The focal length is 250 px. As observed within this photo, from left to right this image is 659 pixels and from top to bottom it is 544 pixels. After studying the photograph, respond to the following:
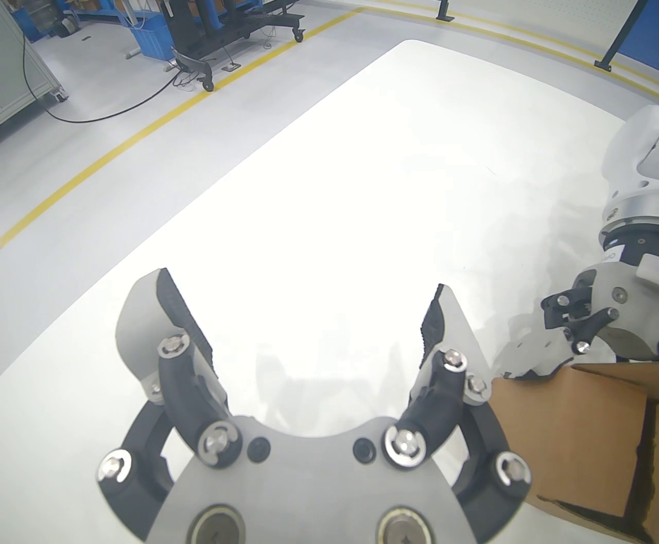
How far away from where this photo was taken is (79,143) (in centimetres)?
154.8

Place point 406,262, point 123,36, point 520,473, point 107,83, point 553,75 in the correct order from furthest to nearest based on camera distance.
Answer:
point 123,36 → point 107,83 → point 553,75 → point 406,262 → point 520,473

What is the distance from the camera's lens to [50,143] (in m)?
1.59

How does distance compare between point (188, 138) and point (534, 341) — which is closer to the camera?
point (534, 341)

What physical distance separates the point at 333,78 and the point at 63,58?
355.3 cm

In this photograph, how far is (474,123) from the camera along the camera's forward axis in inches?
14.85

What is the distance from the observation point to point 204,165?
1328mm

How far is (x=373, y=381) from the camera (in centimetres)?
21.1

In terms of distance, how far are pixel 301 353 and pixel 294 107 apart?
175.1 cm

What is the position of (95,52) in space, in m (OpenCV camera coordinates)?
(-2.492, -2.545, 2.476)

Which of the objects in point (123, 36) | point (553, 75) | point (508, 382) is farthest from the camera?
point (123, 36)

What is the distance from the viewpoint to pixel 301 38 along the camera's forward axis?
6.614 ft

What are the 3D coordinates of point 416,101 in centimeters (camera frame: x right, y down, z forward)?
(17.3, -29.7, 40.6)

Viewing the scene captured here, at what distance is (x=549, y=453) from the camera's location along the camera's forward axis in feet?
0.40

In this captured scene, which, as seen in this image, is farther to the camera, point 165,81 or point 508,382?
point 165,81

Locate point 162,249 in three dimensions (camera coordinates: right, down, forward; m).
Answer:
(-0.170, -0.031, 0.271)

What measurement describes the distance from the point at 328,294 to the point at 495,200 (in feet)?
0.83

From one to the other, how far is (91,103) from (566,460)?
2.98 meters

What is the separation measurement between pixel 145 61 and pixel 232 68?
1.04 metres

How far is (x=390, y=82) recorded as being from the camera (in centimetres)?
43.4

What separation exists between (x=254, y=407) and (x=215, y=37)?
2.63 m

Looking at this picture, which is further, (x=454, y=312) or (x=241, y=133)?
(x=241, y=133)

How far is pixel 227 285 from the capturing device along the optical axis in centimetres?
25.1
